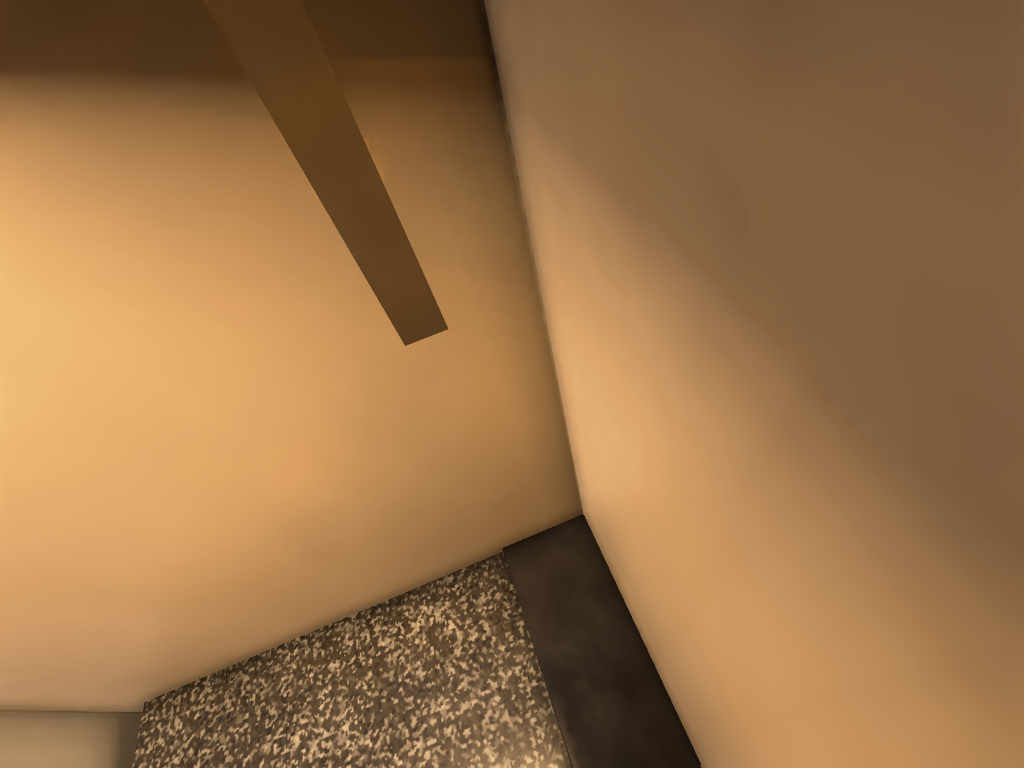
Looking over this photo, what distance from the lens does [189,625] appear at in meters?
0.46

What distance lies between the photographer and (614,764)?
42.8 cm

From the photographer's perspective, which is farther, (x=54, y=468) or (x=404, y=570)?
(x=404, y=570)

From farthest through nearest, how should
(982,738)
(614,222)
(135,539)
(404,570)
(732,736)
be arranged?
1. (404,570)
2. (135,539)
3. (732,736)
4. (614,222)
5. (982,738)

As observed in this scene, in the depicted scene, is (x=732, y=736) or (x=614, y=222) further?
(x=732, y=736)

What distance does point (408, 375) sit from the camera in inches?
11.77

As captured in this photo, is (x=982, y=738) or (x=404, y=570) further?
(x=404, y=570)

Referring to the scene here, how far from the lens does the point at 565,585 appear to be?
53.6cm

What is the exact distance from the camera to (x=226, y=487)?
0.32 m

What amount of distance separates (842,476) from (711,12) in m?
0.08

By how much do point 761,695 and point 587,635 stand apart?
1.219 ft

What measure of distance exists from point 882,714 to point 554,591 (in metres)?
0.48

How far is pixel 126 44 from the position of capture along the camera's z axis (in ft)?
0.48

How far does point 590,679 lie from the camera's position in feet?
1.55

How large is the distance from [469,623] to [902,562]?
0.56 meters

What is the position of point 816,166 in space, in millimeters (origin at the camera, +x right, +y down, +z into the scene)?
(43, -30, 60)

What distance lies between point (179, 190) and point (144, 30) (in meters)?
0.05

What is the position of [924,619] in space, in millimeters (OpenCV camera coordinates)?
(70, 40, 73)

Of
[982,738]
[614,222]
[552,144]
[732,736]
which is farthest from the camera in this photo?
[732,736]

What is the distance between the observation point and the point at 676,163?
0.296 ft

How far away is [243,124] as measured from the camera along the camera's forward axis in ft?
0.56

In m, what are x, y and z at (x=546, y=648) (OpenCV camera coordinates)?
(0.040, 0.307, 0.499)

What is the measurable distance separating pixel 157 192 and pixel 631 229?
194 mm
